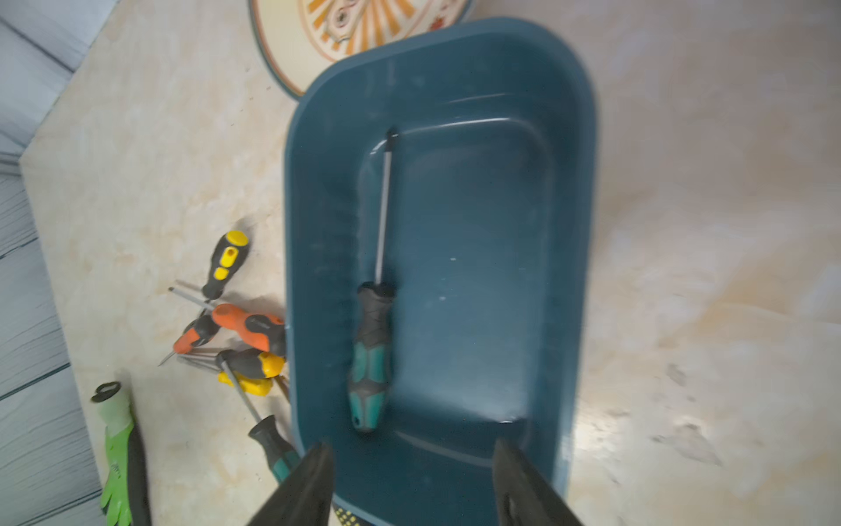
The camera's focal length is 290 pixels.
Aligning the TCP with the screwdriver at (x=370, y=359) requires a shift to the left.
Projected onto the approach axis, the distance from the fingertips to the screwdriver at (x=370, y=359) comes to 10cm.
